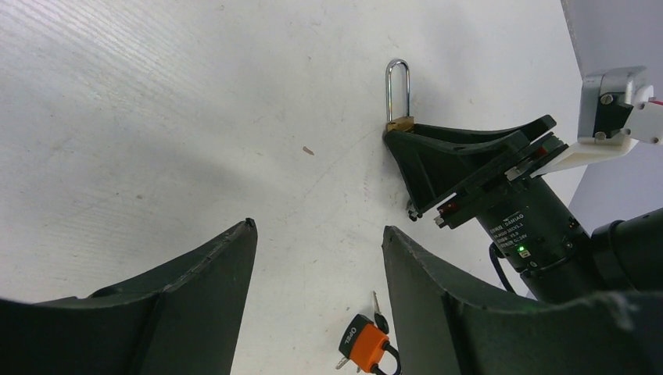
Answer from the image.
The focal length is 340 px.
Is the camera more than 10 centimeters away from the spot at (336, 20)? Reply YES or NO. YES
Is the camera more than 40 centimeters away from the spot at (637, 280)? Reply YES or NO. NO
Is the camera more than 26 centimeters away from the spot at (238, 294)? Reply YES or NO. NO
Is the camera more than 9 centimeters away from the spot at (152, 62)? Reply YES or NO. YES
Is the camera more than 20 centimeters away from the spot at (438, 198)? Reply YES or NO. YES
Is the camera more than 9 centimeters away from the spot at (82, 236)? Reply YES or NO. YES
